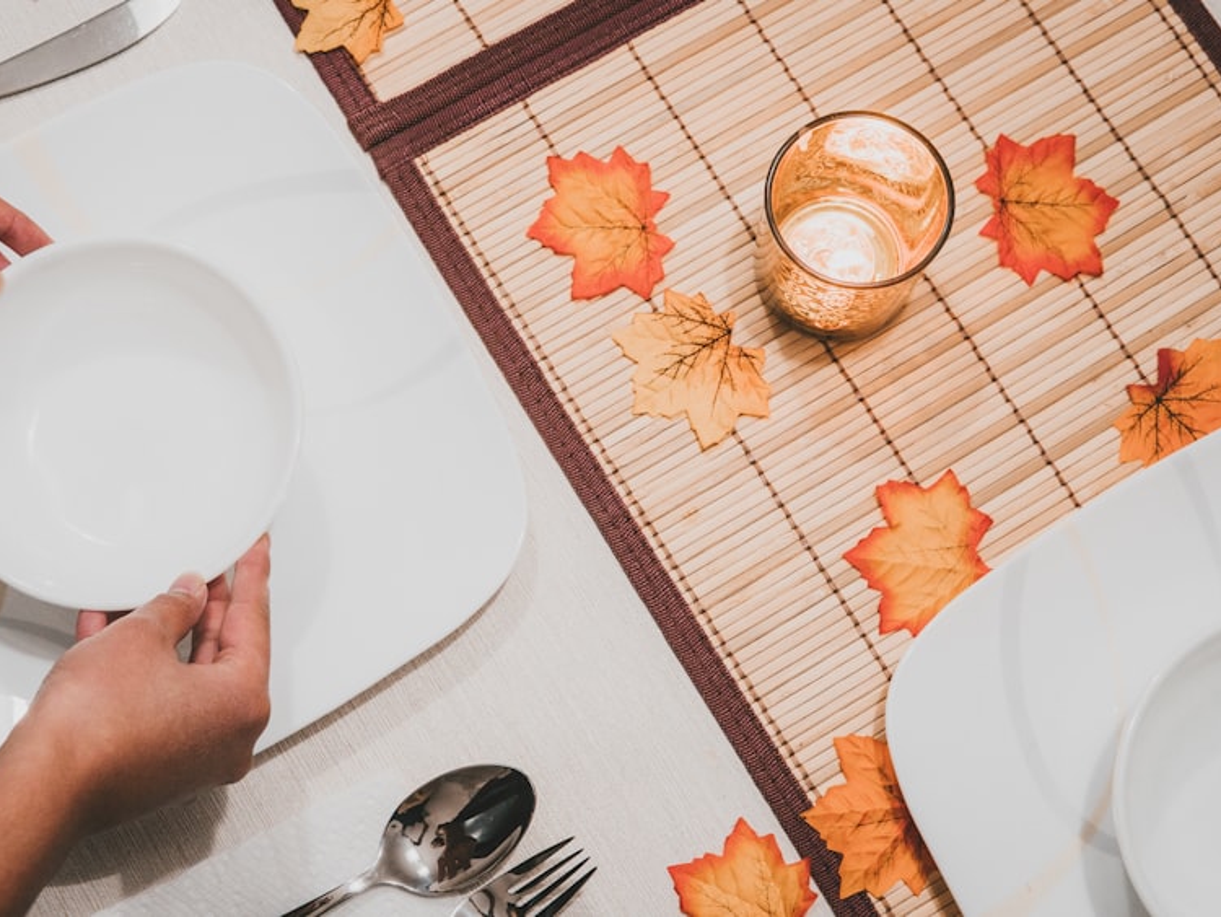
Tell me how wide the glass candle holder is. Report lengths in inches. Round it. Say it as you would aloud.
three inches
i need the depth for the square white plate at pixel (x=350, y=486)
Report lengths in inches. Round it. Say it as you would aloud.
twenty inches
